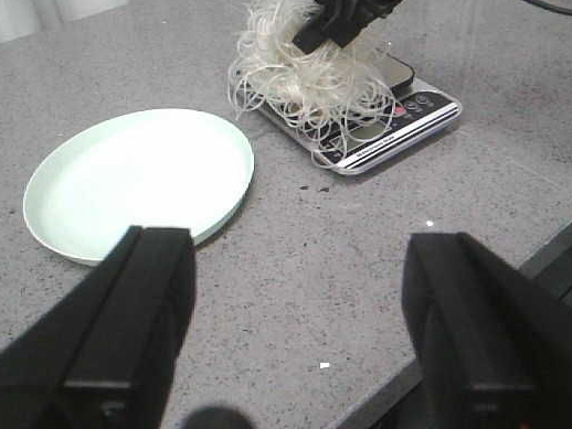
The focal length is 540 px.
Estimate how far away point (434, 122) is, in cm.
47.8
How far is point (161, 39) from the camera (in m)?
0.688
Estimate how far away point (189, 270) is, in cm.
10.7
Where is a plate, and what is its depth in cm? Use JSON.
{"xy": [156, 167], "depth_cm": 47.5}
